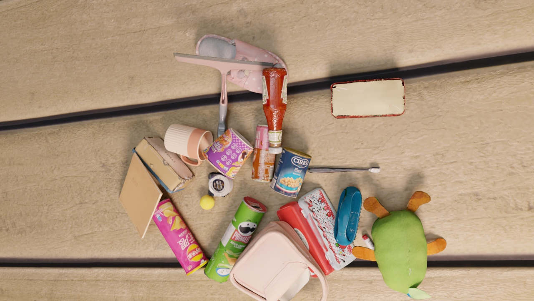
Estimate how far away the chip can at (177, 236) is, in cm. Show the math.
Opposite edges: (158, 203), (198, 268)
Real size across the line of sight ≈ 21.3 cm
Apparent size = √((198 − 158)² + (268 − 203)²) = 76 px
Focal length ≈ 380 px
Depth = focal length × real size / apparent size = 380 × 21.3 / 76 = 106.5 cm
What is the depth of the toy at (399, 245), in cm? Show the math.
Opposite edges: (418, 191), (418, 299)
Real size across the line of sight ≈ 25.3 cm
Apparent size = 299 − 191 = 108 px
Depth = focal length × real size / apparent size = 380 × 25.3 / 108 = 89.0 cm
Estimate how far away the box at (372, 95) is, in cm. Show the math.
Opposite edges: (330, 100), (405, 97)
Real size across the line of sight ≈ 17.7 cm
Apparent size = √((405 − 330)² + (100 − 97)²) = 75 px
Depth = focal length × real size / apparent size = 380 × 17.7 / 75 = 89.7 cm
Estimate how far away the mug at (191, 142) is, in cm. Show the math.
Opposite edges: (165, 132), (212, 143)
Real size across the line of sight ≈ 13.0 cm
Apparent size = √((212 − 165)² + (143 − 132)²) = 48 px
Depth = focal length × real size / apparent size = 380 × 13.0 / 48 = 102.9 cm
